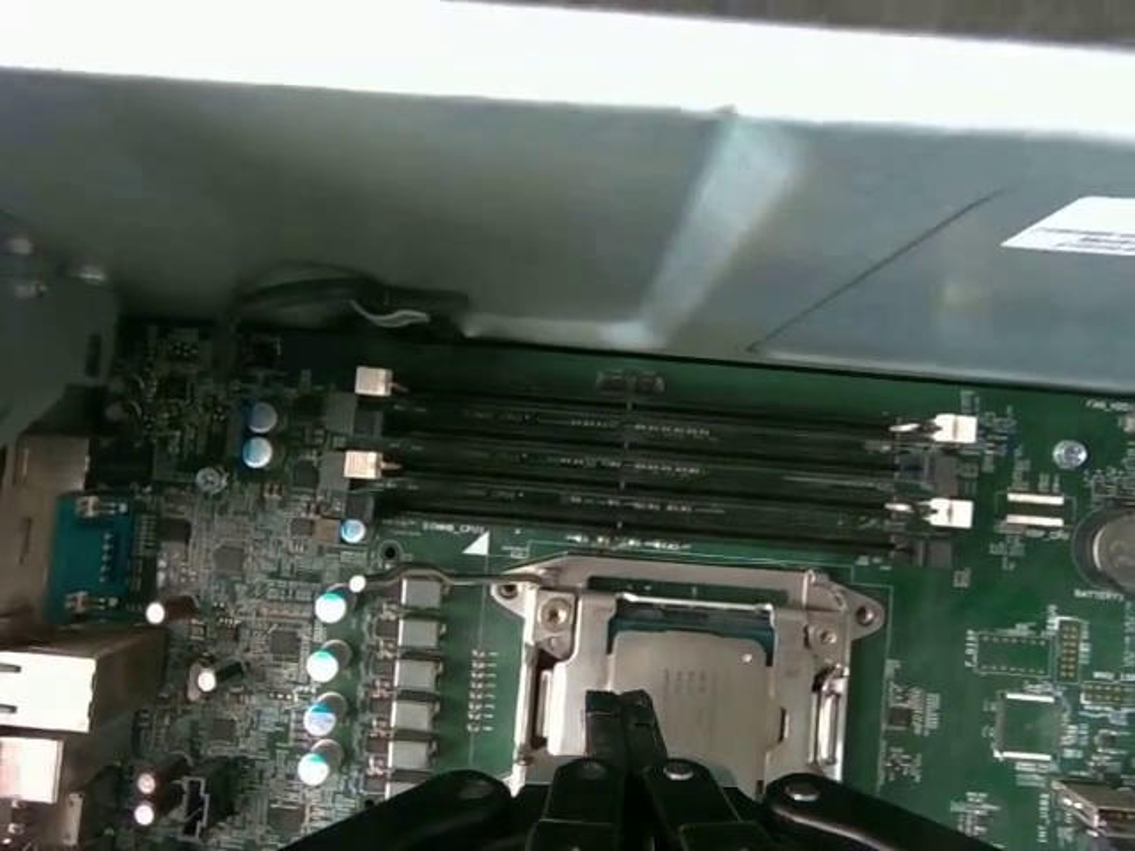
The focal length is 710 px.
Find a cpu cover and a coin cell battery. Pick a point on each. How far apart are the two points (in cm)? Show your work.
Cpu cover: at (825, 621), depth ≈ 17.8 cm
Coin cell battery: at (1116, 555), depth ≈ 17.9 cm
Difference across the image ≈ 7.8 cm
Depth difference = 17.9 − 17.8 = 0.1 cm
Total distance = √(difference across the image² + depth difference²) = √(7.8² + 0.1²) = 7.8 cm
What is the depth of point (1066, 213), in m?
0.077
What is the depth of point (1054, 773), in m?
0.183
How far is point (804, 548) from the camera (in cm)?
18.3
